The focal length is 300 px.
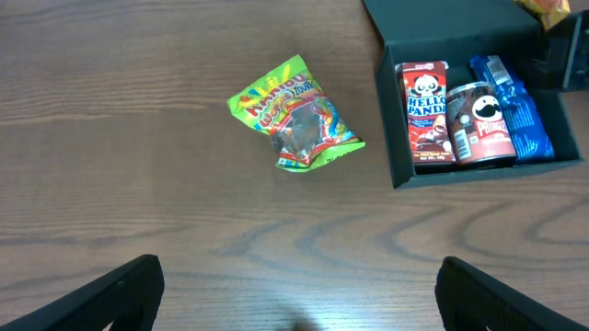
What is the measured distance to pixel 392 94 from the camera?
0.39 m

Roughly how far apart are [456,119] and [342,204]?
18.8cm

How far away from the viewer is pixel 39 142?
47.5 centimetres

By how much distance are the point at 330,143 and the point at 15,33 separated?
0.60 metres

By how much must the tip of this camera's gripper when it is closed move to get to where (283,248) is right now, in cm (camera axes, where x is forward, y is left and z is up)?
(31.8, 1.7, -8.1)

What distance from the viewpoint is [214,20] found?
0.51 m

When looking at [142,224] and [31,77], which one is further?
[31,77]

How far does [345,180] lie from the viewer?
1.411 ft

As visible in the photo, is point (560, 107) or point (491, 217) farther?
point (491, 217)

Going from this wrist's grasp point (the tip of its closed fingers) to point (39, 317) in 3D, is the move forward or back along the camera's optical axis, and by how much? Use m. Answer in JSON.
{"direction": "back", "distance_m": 0.038}

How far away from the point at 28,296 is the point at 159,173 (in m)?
0.25

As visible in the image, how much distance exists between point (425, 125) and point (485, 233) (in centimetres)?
16.9

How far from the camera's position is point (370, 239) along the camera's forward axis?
40.9 centimetres

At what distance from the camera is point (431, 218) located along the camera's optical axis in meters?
0.41

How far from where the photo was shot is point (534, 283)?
384 mm

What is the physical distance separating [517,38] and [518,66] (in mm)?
37

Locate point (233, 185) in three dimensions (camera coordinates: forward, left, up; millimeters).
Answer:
(439, 93, -29)

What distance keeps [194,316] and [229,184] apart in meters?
0.18

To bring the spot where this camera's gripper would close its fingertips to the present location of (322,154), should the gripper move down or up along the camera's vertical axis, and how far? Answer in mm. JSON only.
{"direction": "up", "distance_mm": 48}

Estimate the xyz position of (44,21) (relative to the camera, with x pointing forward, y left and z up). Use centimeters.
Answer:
(53.1, 45.3, 25.8)

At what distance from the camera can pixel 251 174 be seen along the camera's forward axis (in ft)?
1.45

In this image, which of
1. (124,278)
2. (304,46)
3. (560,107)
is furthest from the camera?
(304,46)

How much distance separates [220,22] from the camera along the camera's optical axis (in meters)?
0.51

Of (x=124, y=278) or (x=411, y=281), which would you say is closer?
(x=124, y=278)

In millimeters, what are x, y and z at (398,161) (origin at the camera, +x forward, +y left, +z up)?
(390, -133, 5)

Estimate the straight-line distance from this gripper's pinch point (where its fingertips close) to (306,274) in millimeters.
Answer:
329

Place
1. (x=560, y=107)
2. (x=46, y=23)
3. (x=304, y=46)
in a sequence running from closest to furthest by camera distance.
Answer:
(x=560, y=107) → (x=304, y=46) → (x=46, y=23)
